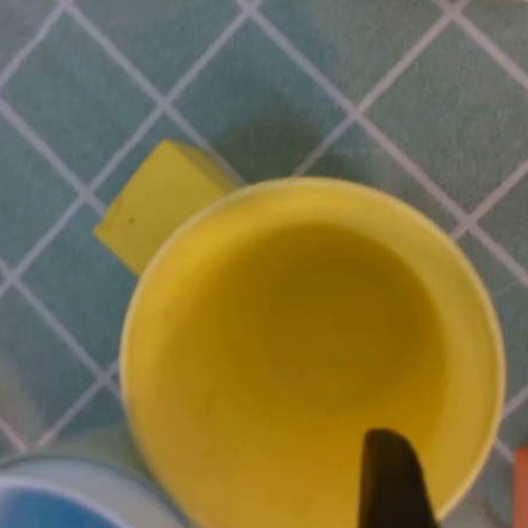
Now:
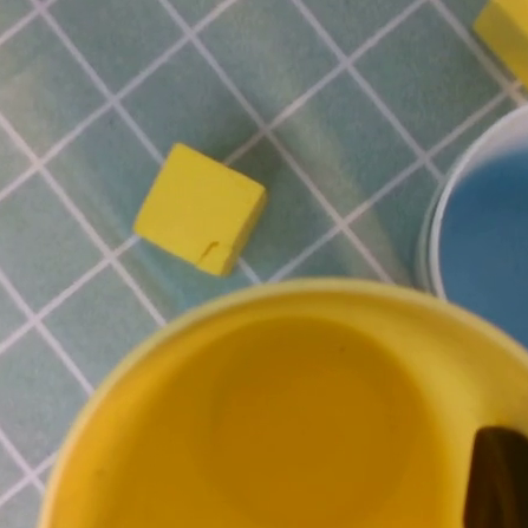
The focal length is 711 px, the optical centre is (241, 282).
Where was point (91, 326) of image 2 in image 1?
out of view
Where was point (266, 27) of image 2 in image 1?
out of view
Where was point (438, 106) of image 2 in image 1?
[112, 320]
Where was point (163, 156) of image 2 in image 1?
out of view
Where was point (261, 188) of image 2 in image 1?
out of view
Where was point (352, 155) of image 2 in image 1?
[31, 379]
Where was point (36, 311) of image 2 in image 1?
out of view
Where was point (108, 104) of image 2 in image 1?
out of view
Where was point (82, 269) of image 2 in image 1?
out of view
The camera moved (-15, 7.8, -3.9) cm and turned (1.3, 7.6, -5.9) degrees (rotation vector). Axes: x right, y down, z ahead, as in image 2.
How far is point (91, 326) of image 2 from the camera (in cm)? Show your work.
In image 1: out of view, so can't triangulate
Depth by eye ~ 28.3 cm
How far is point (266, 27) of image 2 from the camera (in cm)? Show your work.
In image 1: out of view, so can't triangulate
Depth by eye ~ 27.6 cm
